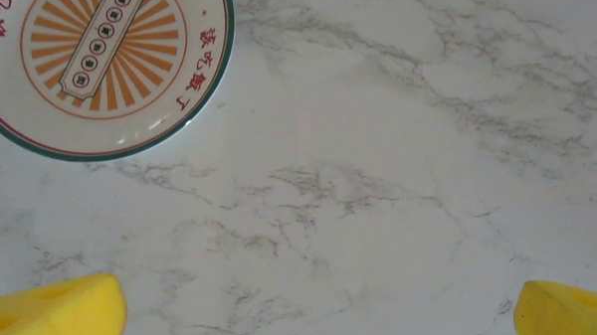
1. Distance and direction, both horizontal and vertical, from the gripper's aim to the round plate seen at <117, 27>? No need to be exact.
left by 159 mm and up by 27 mm
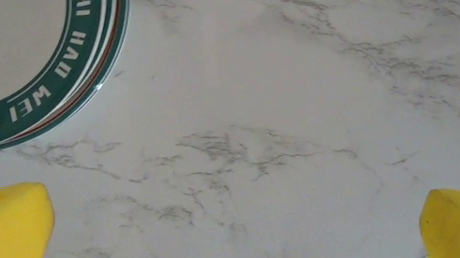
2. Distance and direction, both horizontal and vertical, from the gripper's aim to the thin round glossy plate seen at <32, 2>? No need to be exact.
left by 136 mm and up by 6 mm
